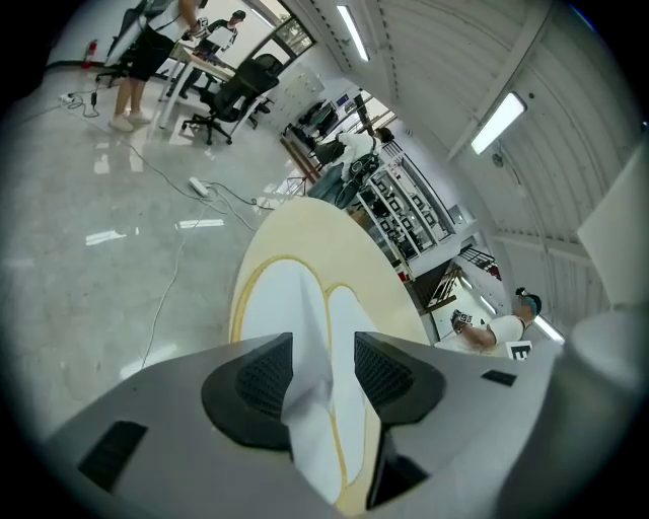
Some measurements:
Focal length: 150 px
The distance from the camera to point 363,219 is 3.350 meters.
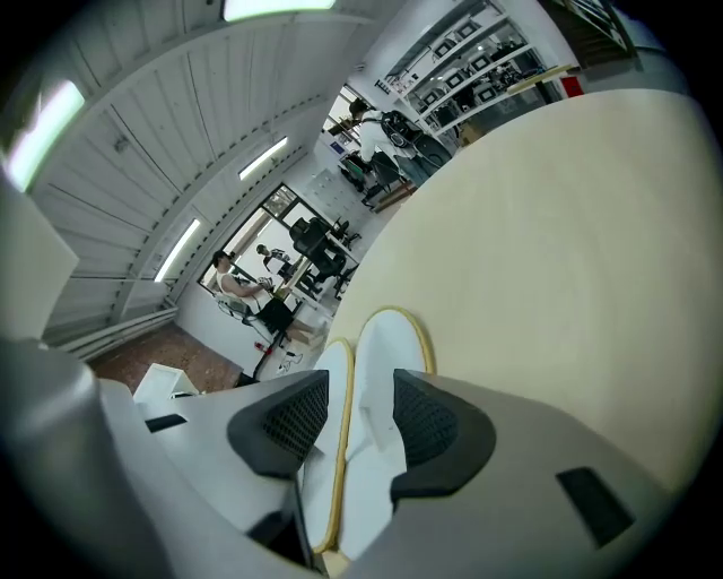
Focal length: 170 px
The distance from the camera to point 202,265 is 3.451 meters.
